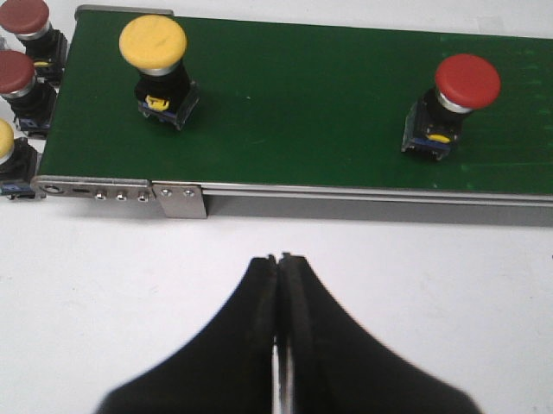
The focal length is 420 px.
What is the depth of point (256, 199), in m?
0.365
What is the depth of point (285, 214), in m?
0.362
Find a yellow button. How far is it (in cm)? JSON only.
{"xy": [152, 40], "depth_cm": 25.4}
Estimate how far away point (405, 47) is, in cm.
35.0
